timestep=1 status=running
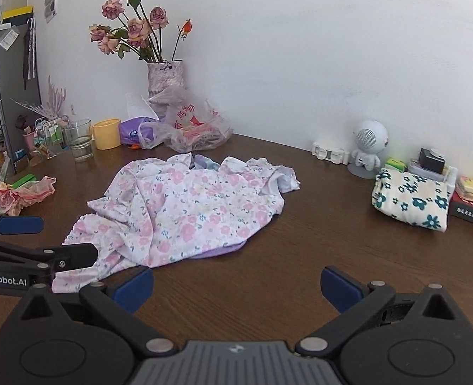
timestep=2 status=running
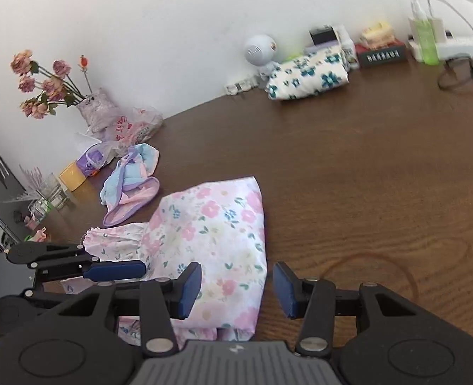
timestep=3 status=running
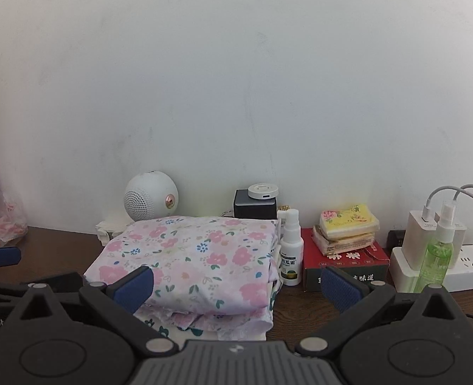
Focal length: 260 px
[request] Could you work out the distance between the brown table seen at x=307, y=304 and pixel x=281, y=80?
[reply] Straight line: 26.9 cm.
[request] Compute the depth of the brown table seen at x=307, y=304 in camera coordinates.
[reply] It's about 25.8 cm away.
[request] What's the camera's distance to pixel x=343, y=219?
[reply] It's roughly 30.5 cm from the lens.
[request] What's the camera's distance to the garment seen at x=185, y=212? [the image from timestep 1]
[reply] 40.0 cm from the camera.
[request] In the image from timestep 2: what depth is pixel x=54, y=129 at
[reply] Somewhere near 124.9 cm.
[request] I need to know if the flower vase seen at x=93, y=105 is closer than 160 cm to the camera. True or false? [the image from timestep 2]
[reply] True
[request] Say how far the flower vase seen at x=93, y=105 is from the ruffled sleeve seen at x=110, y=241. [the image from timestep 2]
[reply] It's about 75.9 cm.
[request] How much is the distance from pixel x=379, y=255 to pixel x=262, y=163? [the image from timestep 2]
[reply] Approximately 19.9 cm.
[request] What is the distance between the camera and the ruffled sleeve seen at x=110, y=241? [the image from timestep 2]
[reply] About 29.7 cm from the camera.
